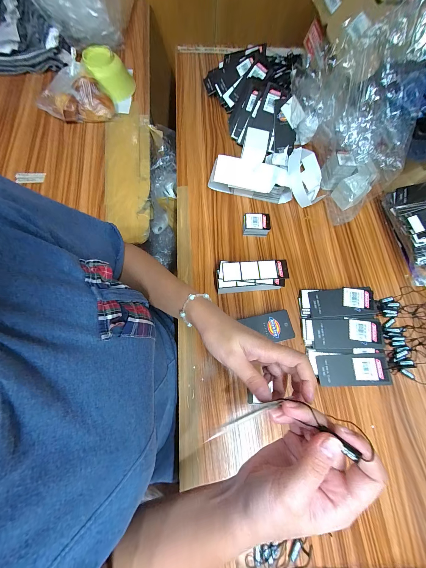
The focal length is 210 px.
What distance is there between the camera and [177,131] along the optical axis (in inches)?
22.54

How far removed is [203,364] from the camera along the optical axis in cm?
36.8

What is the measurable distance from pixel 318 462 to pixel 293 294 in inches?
11.54

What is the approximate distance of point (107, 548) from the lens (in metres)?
0.164

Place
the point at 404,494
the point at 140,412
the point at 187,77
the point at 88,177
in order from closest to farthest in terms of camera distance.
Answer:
the point at 140,412 < the point at 404,494 < the point at 88,177 < the point at 187,77

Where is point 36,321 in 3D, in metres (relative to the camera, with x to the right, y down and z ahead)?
(-0.130, 0.027, 0.156)

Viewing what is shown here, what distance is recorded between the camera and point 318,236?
18.00 inches

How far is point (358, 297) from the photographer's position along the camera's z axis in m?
0.384

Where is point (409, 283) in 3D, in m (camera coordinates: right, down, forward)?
(0.394, 0.000, 0.426)

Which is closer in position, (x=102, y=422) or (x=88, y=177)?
(x=102, y=422)

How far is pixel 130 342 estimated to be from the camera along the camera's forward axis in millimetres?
226

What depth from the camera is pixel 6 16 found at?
0.489m

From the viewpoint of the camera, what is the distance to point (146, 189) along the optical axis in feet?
1.555

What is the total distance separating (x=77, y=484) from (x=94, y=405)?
2.03 inches

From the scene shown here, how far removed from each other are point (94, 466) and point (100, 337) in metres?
0.102

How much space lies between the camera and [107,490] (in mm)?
172

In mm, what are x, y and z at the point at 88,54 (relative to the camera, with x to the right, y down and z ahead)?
(-295, -544, 503)

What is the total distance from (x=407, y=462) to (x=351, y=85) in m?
0.614

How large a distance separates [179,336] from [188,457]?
0.596ft

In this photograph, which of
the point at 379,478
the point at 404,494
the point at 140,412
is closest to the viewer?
the point at 379,478

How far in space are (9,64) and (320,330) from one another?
100.6 centimetres

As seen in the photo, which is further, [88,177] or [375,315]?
[88,177]

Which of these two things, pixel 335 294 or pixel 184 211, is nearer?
pixel 335 294
